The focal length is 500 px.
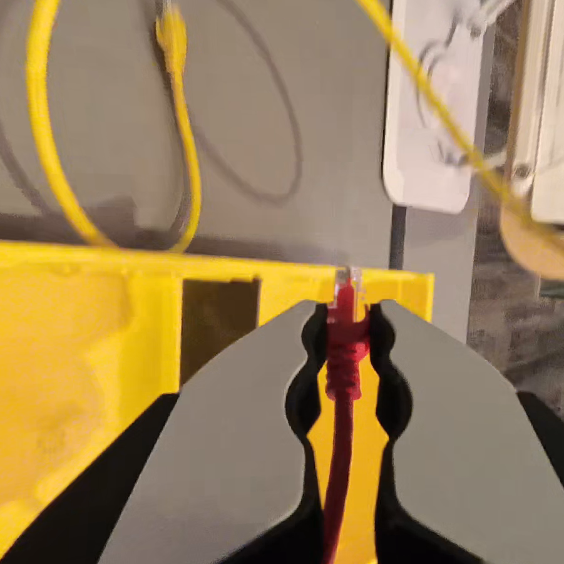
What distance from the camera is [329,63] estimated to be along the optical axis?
414mm

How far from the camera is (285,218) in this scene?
1.303ft

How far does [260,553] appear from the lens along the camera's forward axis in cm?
6.5

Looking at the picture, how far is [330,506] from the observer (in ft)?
0.408

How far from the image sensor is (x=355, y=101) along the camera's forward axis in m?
0.440

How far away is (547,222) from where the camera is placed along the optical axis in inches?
14.24

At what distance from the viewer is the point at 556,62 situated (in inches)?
13.86

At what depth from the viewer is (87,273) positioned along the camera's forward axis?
30.1 centimetres
